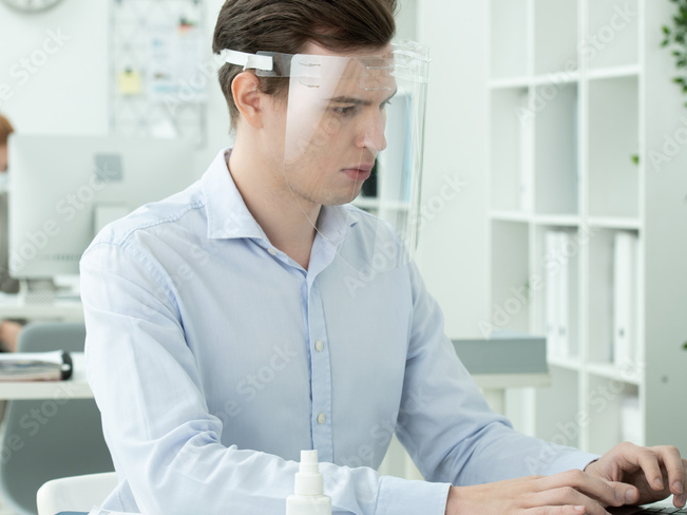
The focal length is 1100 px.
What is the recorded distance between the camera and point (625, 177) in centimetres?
323

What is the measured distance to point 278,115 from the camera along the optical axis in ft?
4.29

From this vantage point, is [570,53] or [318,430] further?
[570,53]

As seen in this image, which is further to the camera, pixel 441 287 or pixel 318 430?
pixel 441 287

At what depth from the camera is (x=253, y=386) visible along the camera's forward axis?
131 cm

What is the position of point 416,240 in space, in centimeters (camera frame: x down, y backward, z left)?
(-2, -138, -9)

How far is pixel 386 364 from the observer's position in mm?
1413

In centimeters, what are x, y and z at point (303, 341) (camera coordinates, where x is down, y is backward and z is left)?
(10, -135, 5)

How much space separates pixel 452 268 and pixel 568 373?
592mm

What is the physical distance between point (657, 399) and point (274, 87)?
2.00 m

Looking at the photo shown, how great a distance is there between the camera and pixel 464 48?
12.9 ft

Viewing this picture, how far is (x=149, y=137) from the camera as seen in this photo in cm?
300

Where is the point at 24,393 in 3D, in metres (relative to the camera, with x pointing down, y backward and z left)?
(0.27, -2.14, 0.63)

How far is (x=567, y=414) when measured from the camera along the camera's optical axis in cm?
352

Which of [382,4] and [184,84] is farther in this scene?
[184,84]

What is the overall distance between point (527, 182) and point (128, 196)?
1302 millimetres

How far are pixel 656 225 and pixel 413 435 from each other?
1.65 meters

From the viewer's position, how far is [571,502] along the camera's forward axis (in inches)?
42.1

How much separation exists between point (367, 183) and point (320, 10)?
8.4 inches

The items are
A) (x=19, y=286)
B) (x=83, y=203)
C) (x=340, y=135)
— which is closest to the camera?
(x=340, y=135)

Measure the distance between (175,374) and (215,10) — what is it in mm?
3563

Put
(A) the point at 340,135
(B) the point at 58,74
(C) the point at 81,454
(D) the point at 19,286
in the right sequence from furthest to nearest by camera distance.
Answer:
(B) the point at 58,74 → (D) the point at 19,286 → (C) the point at 81,454 → (A) the point at 340,135

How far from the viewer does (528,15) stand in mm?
3658
